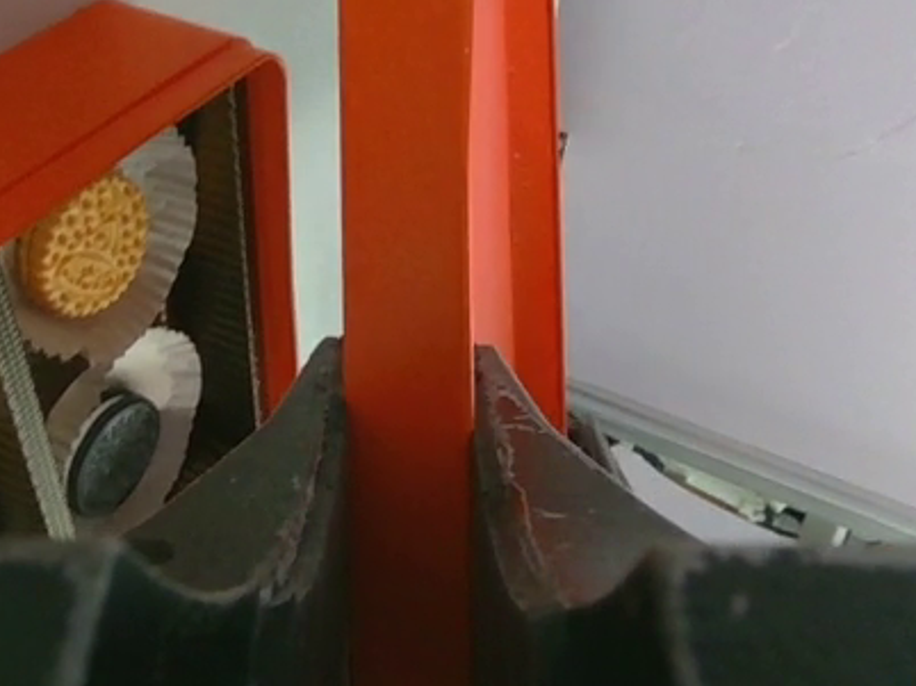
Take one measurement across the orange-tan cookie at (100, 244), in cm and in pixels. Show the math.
Real span ~ 4.7 cm
Edge pixels: (29, 295), (146, 213)
Apparent span = sqrt((146 - 29)**2 + (295 - 213)**2) = 143 px
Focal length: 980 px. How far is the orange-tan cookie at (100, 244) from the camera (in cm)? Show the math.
Distance = focal length * real span / apparent span = 980 * 4.7 / 143 = 32.2 cm
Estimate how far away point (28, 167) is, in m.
0.226
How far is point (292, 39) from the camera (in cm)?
40.9
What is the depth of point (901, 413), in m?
0.867
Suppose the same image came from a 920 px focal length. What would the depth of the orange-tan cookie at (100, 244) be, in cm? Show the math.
Distance = focal length * real span / apparent span = 920 * 4.7 / 143 = 30.2 cm
